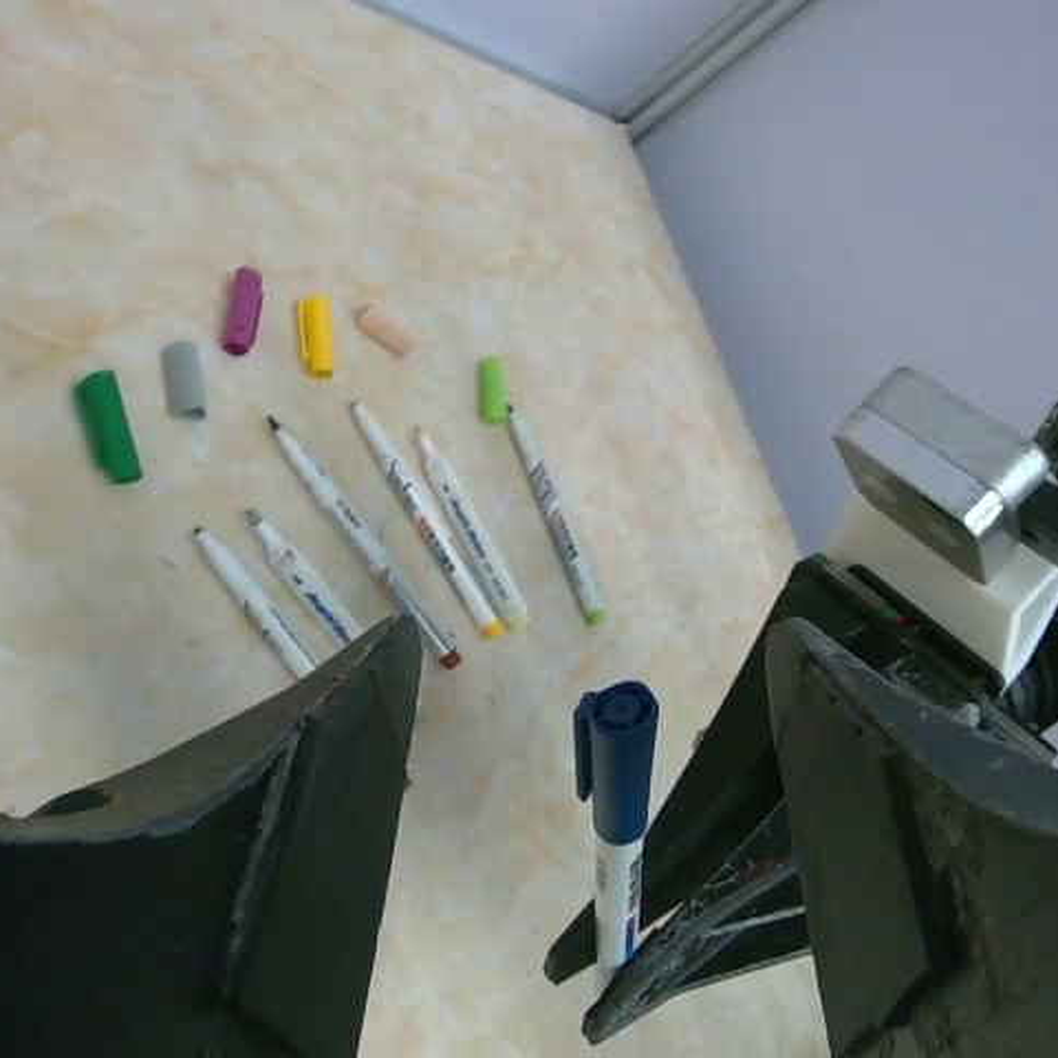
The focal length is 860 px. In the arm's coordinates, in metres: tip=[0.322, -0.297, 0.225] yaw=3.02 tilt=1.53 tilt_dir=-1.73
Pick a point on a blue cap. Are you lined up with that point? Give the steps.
Blue cap: pixel (616, 721)
Going straight down, the gripper lands at: (127, 870)
Gap right in the image: about 0.008 m
Gap up in the image: about -0.012 m (as if seen from straight overhead; perspective puts the point's pixel above the landing spot)
Image right, in the arm's axes = (cos(yaw), sin(yaw)) = (cos(3.02), sin(3.02)) = (-0.993, 0.121)
Image up, in the arm's axes = (-sin(yaw), cos(yaw)) = (-0.121, -0.993)
Move = gap right * image right + gap up * image up = 0.008 * (-0.993, 0.121) + (-0.012) * (-0.121, -0.993) = (-0.006, 0.013) m
New position = tip + move = (0.322, -0.297) + (-0.006, 0.013) = (0.316, -0.284) m
Distance to move = sqrt((-0.006)^2 + 0.013^2) = 0.014 m
Lined up (within 0.02 m)? 0.014 < 0.02, so yes
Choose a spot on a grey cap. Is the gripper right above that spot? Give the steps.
Grey cap: pixel (179, 358)
Going straight down, the gripper lands at: (127, 870)
Gap right in the image: about -0.048 m (as if seen from straight overhead; perspective puts the point's pixel right of the landing spot)
Gap up in the image: about 0.184 m
Image right, in the arm's axes = (cos(yaw), sin(yaw)) = (cos(3.02), sin(3.02)) = (-0.993, 0.121)
Image up, in the arm's axes = (-sin(yaw), cos(yaw)) = (-0.121, -0.993)
Move = gap right * image right + gap up * image up = -0.048 * (-0.993, 0.121) + 0.184 * (-0.121, -0.993) = (0.025, -0.189) m
New position = tip + move = (0.322, -0.297) + (0.025, -0.189) = (0.347, -0.486) m
Distance to move = sqrt(0.025^2 + (-0.189)^2) = 0.191 m
Lined up (within 0.02 m)? 0.191 >= 0.02, so no
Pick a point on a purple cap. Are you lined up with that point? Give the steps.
Purple cap: pixel (243, 309)
Going straight down, the gripper lands at: (127, 870)
Gap right in the image: about -0.033 m (as if seen from straight overhead; perspective puts the point's pixel right of the landing spot)
Gap up in the image: about 0.223 m
Image right, in the arm's axes = (cos(yaw), sin(yaw)) = (cos(3.02), sin(3.02)) = (-0.993, 0.121)
Image up, in the arm's axes = (-sin(yaw), cos(yaw)) = (-0.121, -0.993)
Move = gap right * image right + gap up * image up = -0.033 * (-0.993, 0.121) + 0.223 * (-0.121, -0.993) = (0.006, -0.225) m
New position = tip + move = (0.322, -0.297) + (0.006, -0.225) = (0.328, -0.522) m
Distance to move = sqrt(0.006^2 + (-0.225)^2) = 0.225 m
Lined up (within 0.02 m)? 0.225 >= 0.02, so no
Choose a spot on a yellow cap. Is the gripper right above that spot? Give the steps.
Yellow cap: pixel (311, 314)
Going straight down, the gripper lands at: (127, 870)
Gap right in the image: about -0.005 m (as if seen from straight overhead; perspective puts the point's pixel right of the landing spot)
Gap up in the image: about 0.245 m
Image right, in the arm's axes = (cos(yaw), sin(yaw)) = (cos(3.02), sin(3.02)) = (-0.993, 0.121)
Image up, in the arm's axes = (-sin(yaw), cos(yaw)) = (-0.121, -0.993)
Move = gap right * image right + gap up * image up = -0.005 * (-0.993, 0.121) + 0.245 * (-0.121, -0.993) = (-0.025, -0.244) m
New position = tip + move = (0.322, -0.297) + (-0.025, -0.244) = (0.297, -0.541) m
Distance to move = sqrt((-0.025)^2 + (-0.244)^2) = 0.245 m
Lined up (within 0.02 m)? 0.245 >= 0.02, so no
